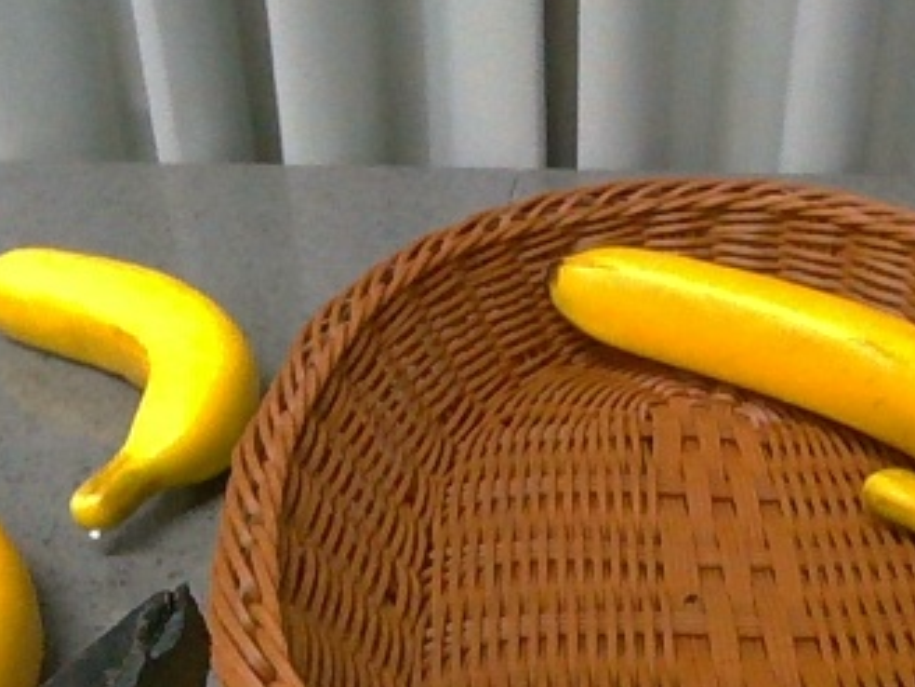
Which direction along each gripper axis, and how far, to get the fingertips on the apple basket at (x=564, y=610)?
right: 1 millimetre / down: 146 millimetres / forward: 158 millimetres

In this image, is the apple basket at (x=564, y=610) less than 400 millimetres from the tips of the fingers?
yes

